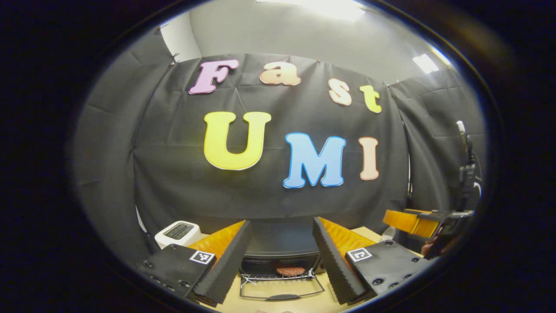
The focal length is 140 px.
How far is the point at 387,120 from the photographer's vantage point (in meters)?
0.795

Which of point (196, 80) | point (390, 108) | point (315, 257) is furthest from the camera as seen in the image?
point (390, 108)

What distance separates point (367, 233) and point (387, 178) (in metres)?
0.462

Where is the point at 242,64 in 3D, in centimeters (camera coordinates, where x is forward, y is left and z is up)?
(69.5, 24.0, 71.7)

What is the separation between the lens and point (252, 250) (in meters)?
0.330

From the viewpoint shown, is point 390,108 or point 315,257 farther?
point 390,108

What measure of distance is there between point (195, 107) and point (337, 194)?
98.6cm

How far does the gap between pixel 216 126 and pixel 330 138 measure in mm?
617

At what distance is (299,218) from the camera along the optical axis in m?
0.684

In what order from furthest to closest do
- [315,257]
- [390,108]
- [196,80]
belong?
[390,108], [196,80], [315,257]

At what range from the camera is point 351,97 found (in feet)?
2.517

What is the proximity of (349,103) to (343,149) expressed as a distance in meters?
0.374

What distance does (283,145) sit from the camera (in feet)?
2.277

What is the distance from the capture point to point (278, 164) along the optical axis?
0.683 meters

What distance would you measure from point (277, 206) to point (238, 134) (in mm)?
462

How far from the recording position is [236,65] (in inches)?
27.14

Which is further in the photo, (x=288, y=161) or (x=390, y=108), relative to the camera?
(x=390, y=108)

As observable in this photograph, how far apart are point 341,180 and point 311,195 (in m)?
0.200

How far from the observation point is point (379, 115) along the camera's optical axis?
2.605 feet

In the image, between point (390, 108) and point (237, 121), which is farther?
point (390, 108)

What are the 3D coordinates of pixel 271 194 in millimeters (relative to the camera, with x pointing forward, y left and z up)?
(668, 37, -197)

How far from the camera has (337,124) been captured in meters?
0.743

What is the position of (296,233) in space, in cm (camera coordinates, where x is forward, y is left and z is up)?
(45.6, -6.9, -31.4)
